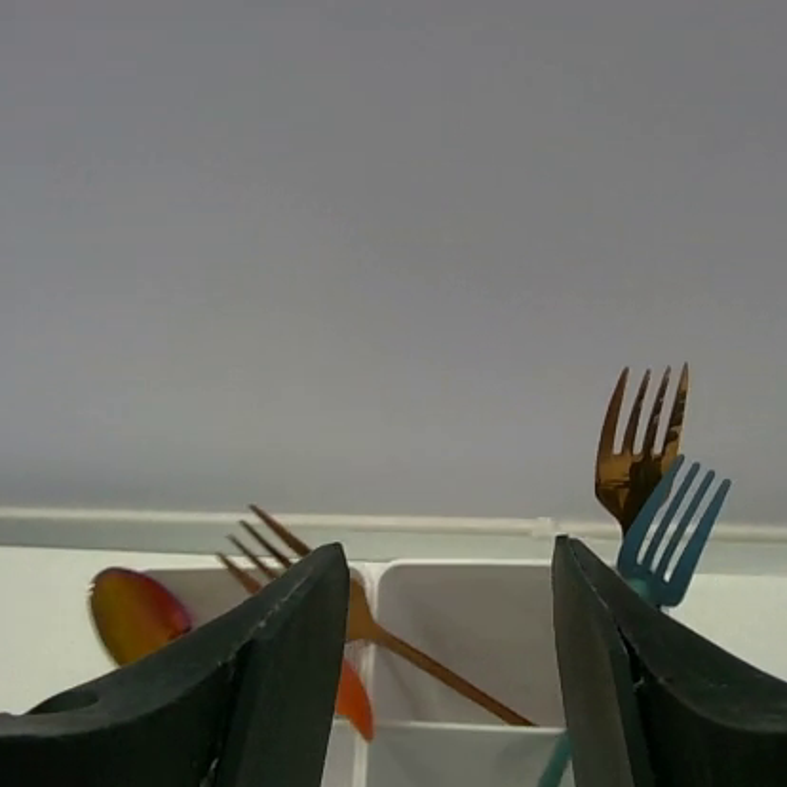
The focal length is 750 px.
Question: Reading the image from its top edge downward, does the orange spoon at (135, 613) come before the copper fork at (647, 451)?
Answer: No

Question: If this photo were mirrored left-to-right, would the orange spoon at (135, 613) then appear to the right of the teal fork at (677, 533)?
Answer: Yes

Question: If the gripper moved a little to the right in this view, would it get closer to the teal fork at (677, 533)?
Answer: Yes

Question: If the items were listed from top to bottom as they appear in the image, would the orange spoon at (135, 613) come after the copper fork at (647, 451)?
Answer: Yes

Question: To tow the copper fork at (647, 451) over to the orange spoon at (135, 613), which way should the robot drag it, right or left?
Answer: Left

